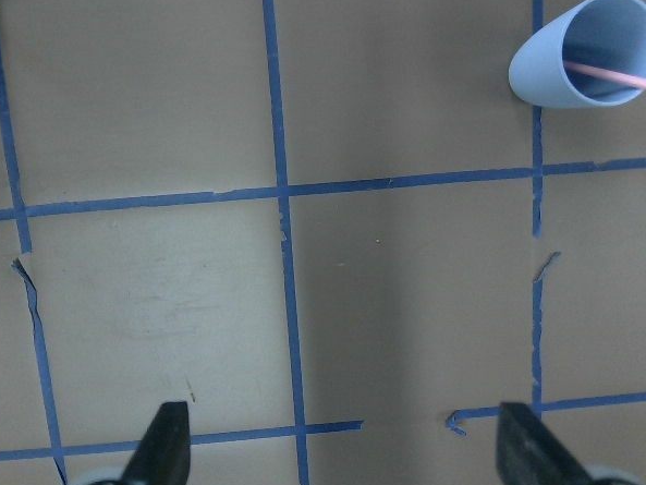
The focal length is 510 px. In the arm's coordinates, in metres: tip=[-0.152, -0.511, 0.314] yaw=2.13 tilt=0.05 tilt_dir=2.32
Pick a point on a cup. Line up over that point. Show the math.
Cup: at (600, 34)
Going straight down, the gripper lands at: (299, 259)
Gap right in the picture ≈ 0.243 m
Gap up in the picture ≈ 0.187 m
Picture right, in the arm's axes = (cos(yaw), sin(yaw)) = (cos(2.13), sin(2.13)) = (-0.531, 0.848)
Picture up, in the arm's axes = (-sin(yaw), cos(yaw)) = (-0.848, -0.531)
Move = gap right * picture right + gap up * picture up = 0.243 * (-0.531, 0.848) + 0.187 * (-0.848, -0.531) = (-0.288, 0.107) m
Target = tip + move = (-0.152, -0.511) + (-0.288, 0.107) = (-0.440, -0.404) m
Length of the move = sqrt((-0.288)^2 + 0.107^2) = 0.307 m
Lined up before moving (within 0.02 m)? 0.307 >= 0.02, so no
